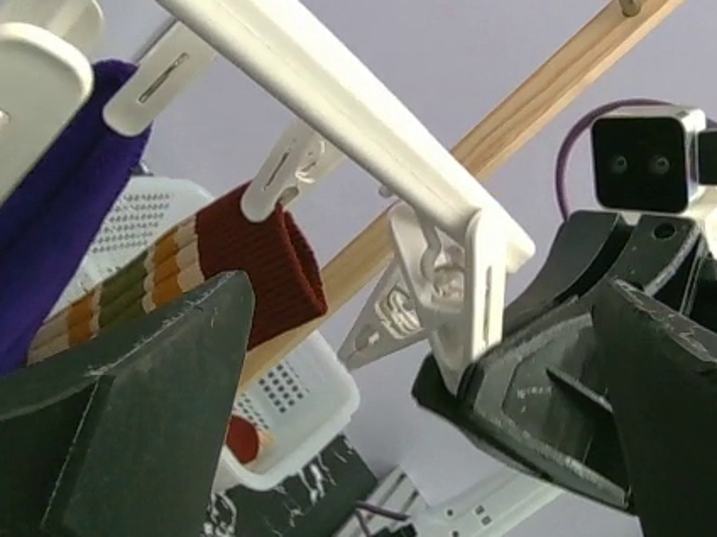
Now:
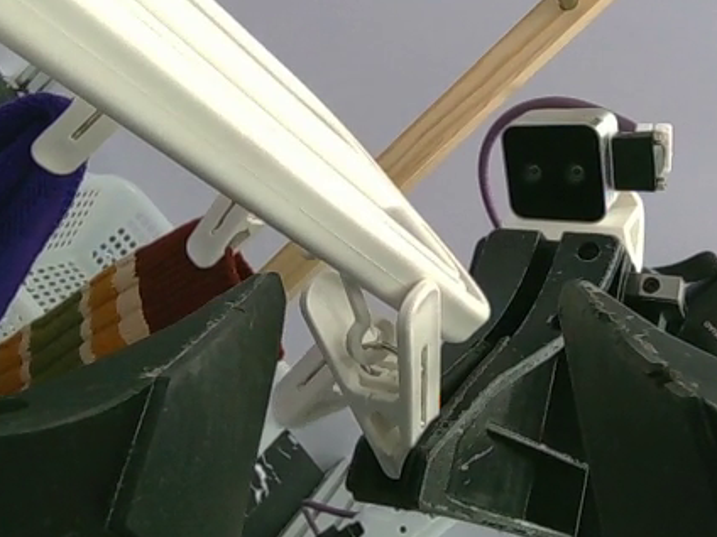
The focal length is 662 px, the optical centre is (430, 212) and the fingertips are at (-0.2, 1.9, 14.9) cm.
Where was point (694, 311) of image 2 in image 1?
out of view
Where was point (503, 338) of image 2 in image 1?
[571, 297]
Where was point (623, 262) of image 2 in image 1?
[698, 246]
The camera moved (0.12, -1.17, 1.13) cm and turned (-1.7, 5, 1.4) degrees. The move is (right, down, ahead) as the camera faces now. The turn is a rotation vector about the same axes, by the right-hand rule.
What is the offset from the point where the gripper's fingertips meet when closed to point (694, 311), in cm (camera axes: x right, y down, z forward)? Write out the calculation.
Same point in image 1: out of view, so can't triangulate
Estimated depth ≈ 27.4 cm
Right of the camera = (x − centre x) × depth / focal length = (694 − 430) × 27.4 / 662 = 10.9 cm
Down from the camera = (y − centre y) × depth / focal length = (311 − 212) × 27.4 / 662 = 4.1 cm
From the fingertips = (right, down, depth) − fingertips = (10.9, 4.1, 27.4) − (-0.2, 1.9, 14.9) = (11.1, 2.2, 12.5) cm
If I closed now, would that point be between the fingertips? no
